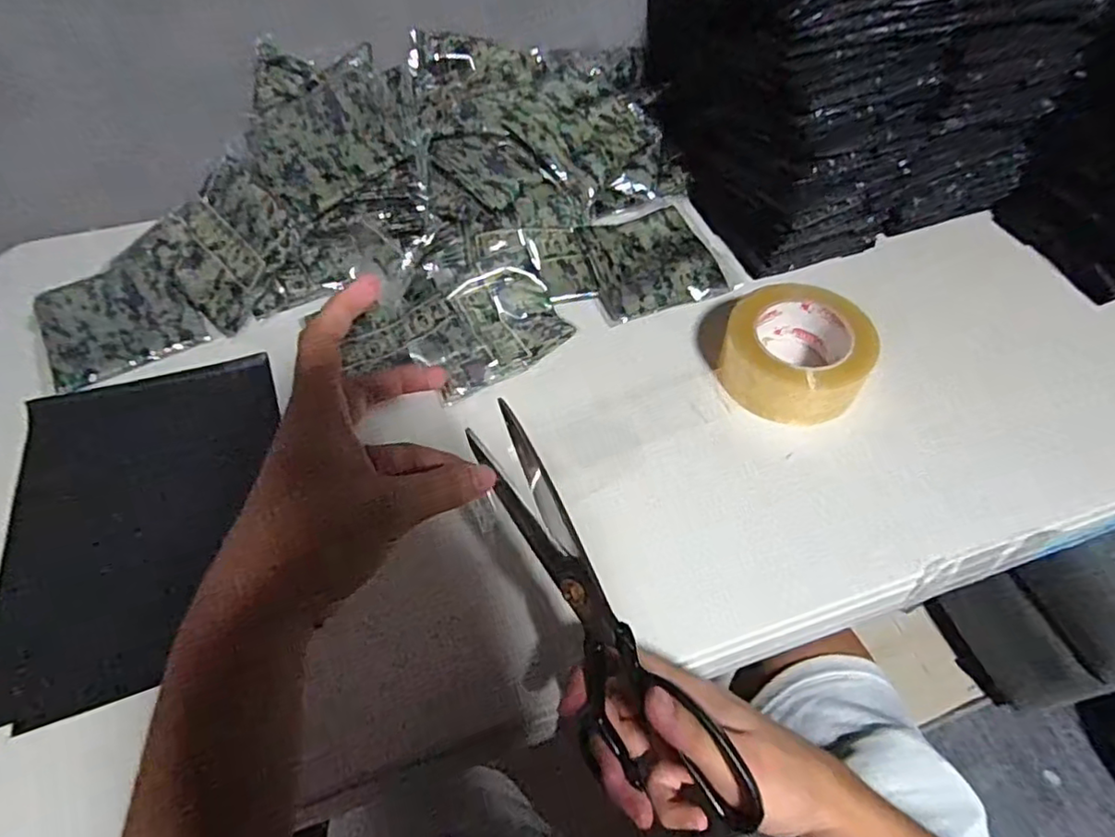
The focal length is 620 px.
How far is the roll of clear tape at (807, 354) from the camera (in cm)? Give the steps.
Edges: (719, 353), (880, 353)
Actual size ≈ 13.5 cm
Size in pixels = 880 - 719 = 161 px
Depth = focal length × actual size / size in pixels = 620 × 13.5 / 161 = 52.0 cm
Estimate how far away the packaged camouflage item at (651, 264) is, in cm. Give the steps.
Edges: (596, 296), (718, 262)
Actual size ≈ 12.4 cm
Size in pixels = √((718 - 596)² + (296 - 262)²) = 127 px
Depth = focal length × actual size / size in pixels = 620 × 12.4 / 127 = 60.5 cm
